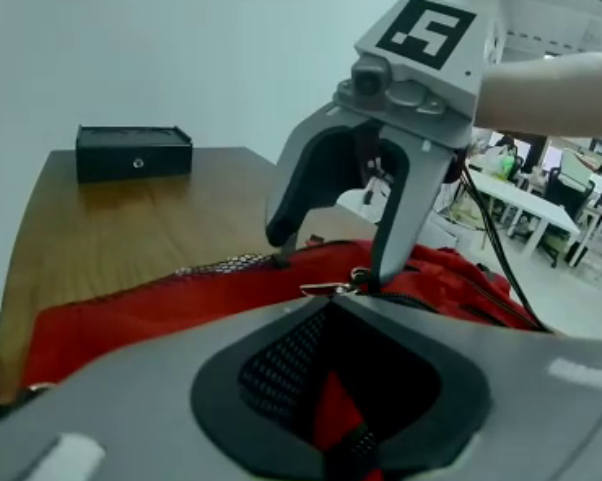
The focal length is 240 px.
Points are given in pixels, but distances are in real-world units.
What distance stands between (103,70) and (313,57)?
2.256 ft

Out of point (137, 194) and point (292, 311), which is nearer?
point (292, 311)

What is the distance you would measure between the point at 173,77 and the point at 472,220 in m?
2.584

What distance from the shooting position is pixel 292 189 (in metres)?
0.151

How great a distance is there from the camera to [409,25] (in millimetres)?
112

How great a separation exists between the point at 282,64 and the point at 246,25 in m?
0.185

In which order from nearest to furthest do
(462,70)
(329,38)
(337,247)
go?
(462,70)
(337,247)
(329,38)

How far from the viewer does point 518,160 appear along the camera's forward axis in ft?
6.712

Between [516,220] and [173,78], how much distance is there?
3.614 meters

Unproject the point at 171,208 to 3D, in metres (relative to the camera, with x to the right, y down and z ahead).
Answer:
(-0.229, -0.049, 0.410)

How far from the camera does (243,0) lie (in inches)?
19.11

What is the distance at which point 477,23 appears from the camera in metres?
0.091

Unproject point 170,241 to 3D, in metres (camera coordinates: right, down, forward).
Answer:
(-0.192, 0.007, 0.346)

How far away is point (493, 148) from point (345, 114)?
9.075 feet

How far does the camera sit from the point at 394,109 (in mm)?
137

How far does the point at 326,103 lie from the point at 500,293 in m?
0.916

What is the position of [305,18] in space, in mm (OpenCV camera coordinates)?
(2, -748, 620)

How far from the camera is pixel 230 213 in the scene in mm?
440

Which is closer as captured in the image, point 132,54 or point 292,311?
point 292,311

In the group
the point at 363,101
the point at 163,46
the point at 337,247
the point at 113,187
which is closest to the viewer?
the point at 363,101

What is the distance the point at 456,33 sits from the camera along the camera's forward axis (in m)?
0.098

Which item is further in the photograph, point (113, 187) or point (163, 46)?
point (163, 46)

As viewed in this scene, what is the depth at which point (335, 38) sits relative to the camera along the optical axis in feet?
2.425
